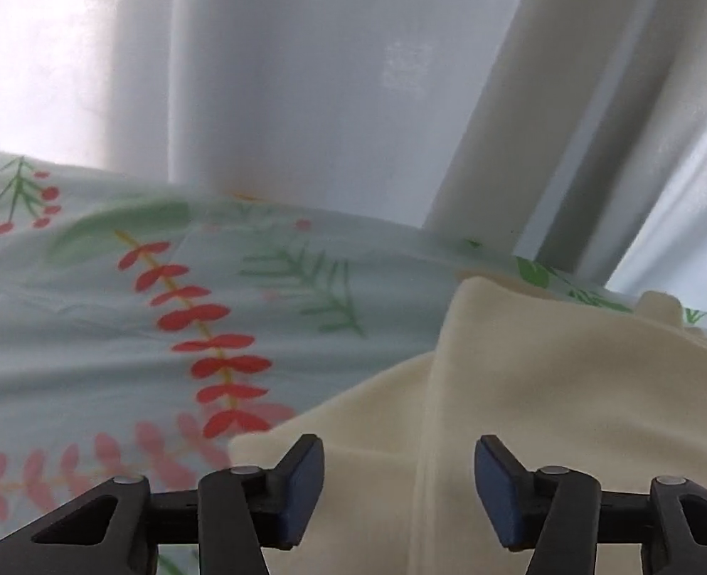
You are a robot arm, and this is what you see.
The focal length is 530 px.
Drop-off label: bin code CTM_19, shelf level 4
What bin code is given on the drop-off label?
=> The bin code is CTM_19.
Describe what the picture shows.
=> Two dark gripper fingers reach toward a piece of cream fabric lying on a pale blue-green cloth with red and green leaf prints, with a pale curtain behind.
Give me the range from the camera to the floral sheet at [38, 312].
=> 22.2 centimetres
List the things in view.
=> Cream fabric, leaf-print cloth, pale curtain, two gripper fingers
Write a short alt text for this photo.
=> Gripper over cream fabric on a leafy-patterned sheet
